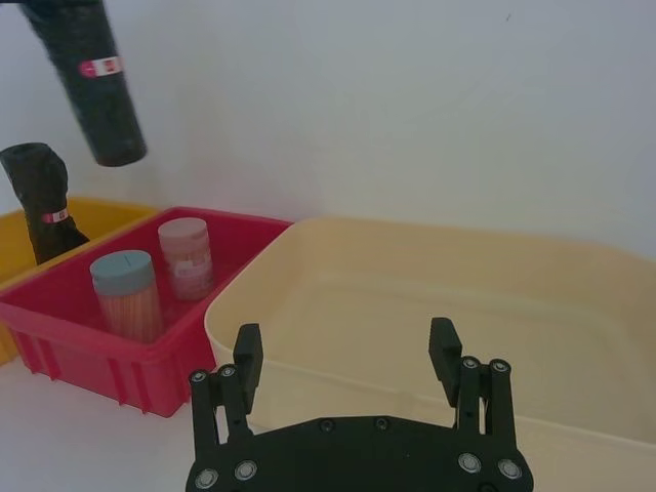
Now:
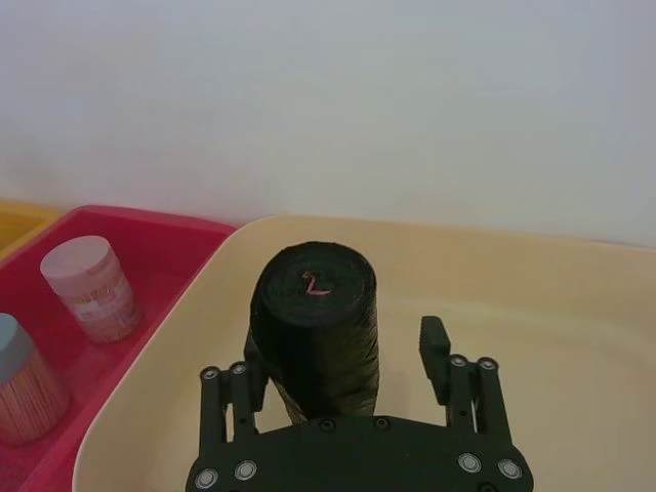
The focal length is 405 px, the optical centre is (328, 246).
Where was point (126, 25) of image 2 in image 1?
[242, 80]
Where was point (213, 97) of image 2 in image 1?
[291, 129]
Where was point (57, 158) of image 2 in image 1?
[165, 170]
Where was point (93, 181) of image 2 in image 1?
[187, 189]
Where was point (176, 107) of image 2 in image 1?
[264, 134]
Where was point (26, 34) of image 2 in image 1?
[172, 84]
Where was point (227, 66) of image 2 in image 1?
[305, 108]
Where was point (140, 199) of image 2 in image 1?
[221, 203]
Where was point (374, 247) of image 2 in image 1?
[396, 243]
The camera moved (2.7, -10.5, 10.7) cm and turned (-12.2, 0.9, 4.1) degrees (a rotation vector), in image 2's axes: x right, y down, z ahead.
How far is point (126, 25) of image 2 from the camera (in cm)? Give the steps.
Match in image 1: (242, 80)
Lens distortion: small
Corrected for the turn = (242, 80) rotated by (12.2, -0.9, -4.1) degrees = (208, -25)
Parallax in x = 208 - 126 = 82 px
Pixels from centre = 208 - 328 = -120 px
Depth = (focal length · move right - pixels from centre · move ahead) / parallax = (405 · 2.7 - (-120) · 10.7) / 82 = (1093.5 - (-1284)) / 82 = 2377.5 / 82 = 29.0 cm
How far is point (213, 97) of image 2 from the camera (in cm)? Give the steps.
Match in image 1: (291, 129)
Lens distortion: small
Corrected for the turn = (291, 129) rotated by (12.2, -0.9, -4.1) degrees = (269, 31)
Parallax in y = 31 - 97 = -66 px
Pixels from centre = 31 - 246 = -215 px
Depth = (focal length · move down - pixels from centre · move ahead) / parallax = (405 · (-10.5) - (-215) · 10.7) / (-66) = (-4252.5 - (-2300.5)) / (-66) = -1952 / (-66) = 29.6 cm
